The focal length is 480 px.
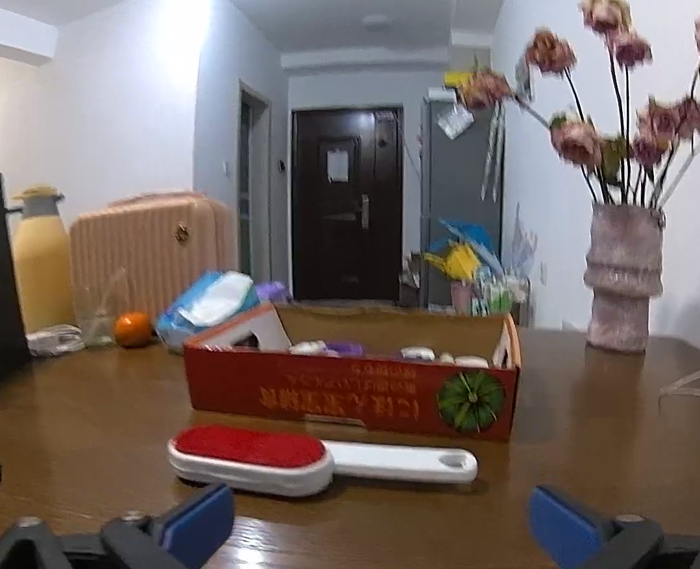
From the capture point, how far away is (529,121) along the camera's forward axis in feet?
7.751

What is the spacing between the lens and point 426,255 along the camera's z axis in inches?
127.04

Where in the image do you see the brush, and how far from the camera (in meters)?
[252, 459], 0.324 meters

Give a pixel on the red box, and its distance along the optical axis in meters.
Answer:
[351, 399], 0.430 meters

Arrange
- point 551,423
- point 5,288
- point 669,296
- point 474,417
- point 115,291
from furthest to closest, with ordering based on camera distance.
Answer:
point 669,296, point 115,291, point 5,288, point 551,423, point 474,417

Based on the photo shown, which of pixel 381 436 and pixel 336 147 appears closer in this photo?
pixel 381 436

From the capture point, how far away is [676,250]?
839 mm

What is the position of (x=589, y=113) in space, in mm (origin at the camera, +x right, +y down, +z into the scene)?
(787, -617, 1433)

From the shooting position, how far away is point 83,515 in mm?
285

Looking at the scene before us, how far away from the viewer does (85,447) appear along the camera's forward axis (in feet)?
1.288

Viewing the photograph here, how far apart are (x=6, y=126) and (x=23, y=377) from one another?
377.2 centimetres

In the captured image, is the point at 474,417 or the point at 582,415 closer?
the point at 474,417

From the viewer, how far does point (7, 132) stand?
10.254 feet

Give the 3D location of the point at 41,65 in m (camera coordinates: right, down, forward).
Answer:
(-2.482, -1.903, 3.034)

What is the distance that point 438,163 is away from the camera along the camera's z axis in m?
3.245

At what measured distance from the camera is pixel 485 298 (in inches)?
88.94

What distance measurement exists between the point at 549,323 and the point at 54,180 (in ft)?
11.244

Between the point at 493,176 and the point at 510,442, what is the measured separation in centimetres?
305.7

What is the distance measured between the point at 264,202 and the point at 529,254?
9.370 feet
